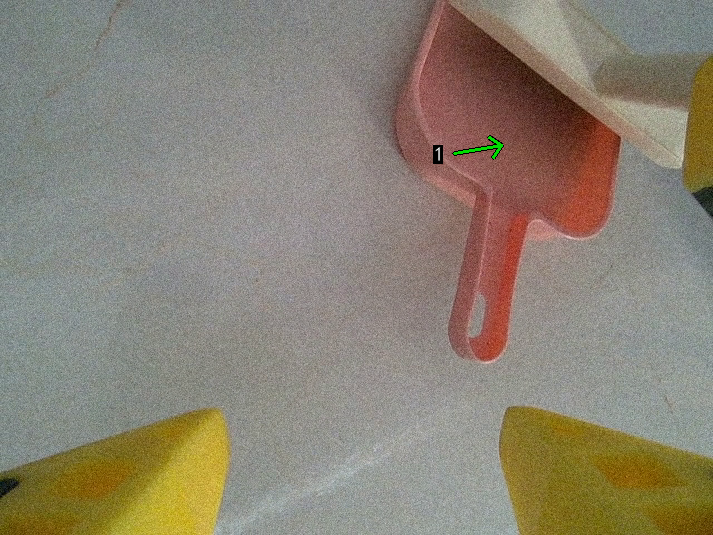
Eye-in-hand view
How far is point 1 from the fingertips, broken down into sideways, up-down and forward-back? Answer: Move 3.2 inches to the right, 1.0 inches up and 7.4 inches forward.
